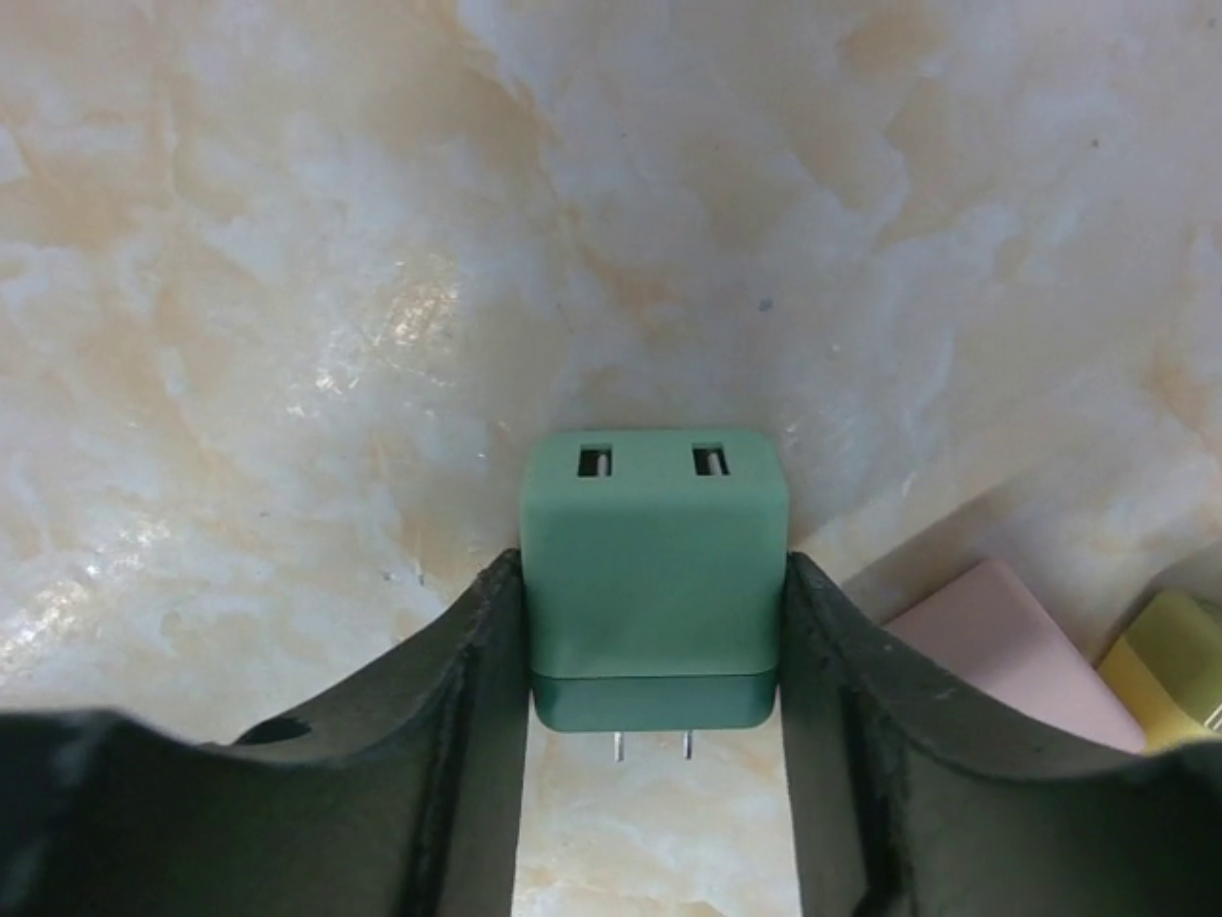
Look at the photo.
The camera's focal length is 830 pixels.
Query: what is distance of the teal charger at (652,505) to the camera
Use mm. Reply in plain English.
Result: The teal charger at (652,505) appears at a camera distance of 123 mm.
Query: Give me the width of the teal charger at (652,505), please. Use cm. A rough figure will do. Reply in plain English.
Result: The breadth of the teal charger at (652,505) is about 4 cm.
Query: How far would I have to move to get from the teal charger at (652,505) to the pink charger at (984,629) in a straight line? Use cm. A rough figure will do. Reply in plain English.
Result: The vector from the teal charger at (652,505) to the pink charger at (984,629) has a length of 7 cm.
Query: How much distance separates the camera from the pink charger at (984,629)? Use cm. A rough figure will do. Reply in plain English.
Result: Relative to the camera, the pink charger at (984,629) sits at a depth of 14 cm.
